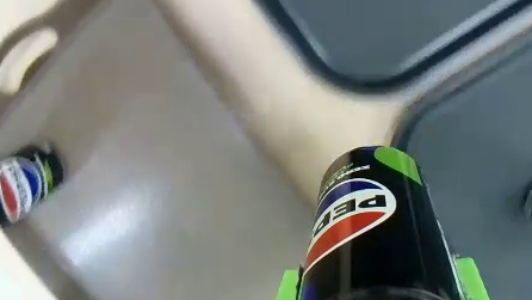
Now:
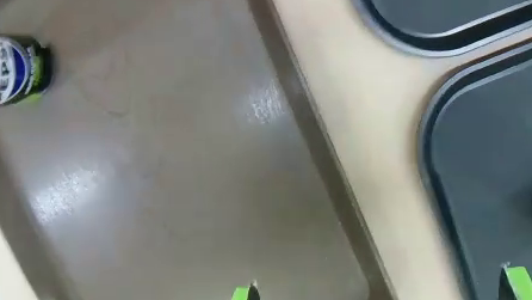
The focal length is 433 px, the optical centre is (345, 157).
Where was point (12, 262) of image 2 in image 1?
out of view
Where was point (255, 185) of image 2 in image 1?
[257, 236]
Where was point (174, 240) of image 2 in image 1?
[201, 290]
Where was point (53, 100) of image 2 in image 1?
[71, 192]
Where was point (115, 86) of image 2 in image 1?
[118, 173]
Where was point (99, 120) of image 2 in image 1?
[113, 202]
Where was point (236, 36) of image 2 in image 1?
[208, 112]
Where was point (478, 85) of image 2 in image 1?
[446, 106]
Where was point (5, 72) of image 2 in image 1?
[21, 191]
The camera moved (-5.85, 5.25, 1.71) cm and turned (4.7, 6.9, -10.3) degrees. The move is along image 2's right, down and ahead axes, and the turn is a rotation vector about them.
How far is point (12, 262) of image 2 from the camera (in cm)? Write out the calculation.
Same point in image 1: out of view, so can't triangulate
Depth ≈ 30.7 cm
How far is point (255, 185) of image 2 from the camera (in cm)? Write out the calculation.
Same point in image 1: (257, 236)
Lens distortion: small
Without the rotation = (257, 236) rotated by (-4.7, -6.9, 10.3) degrees = (182, 254)
Disparity in x = 182 - 255 = -73 px
Pixels from centre = 182 - 345 = -163 px
Depth = (focal length * move right - pixels from centre * move ahead) / disparity = (433 * (-5.85) - (-163) * 1.71) / (-73) = (-2533.05 - (-278.73)) / (-73) = -2254.32 / (-73) = 30.9 cm
